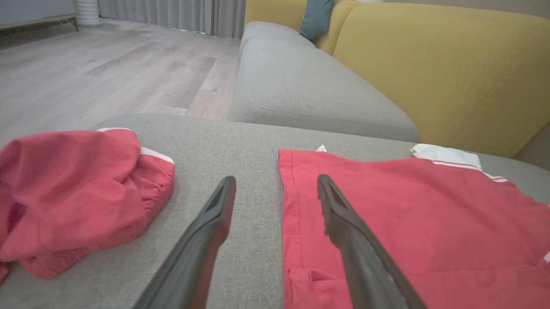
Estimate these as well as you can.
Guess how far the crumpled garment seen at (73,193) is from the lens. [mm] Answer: 139 mm or so.
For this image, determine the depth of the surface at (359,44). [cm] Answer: Somewhere near 111.9 cm.
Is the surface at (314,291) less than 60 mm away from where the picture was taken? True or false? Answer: false
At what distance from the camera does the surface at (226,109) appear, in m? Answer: Roughly 1.235 m from the viewpoint.
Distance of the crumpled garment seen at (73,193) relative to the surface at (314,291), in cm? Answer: ~18.0 cm
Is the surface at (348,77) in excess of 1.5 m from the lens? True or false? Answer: false
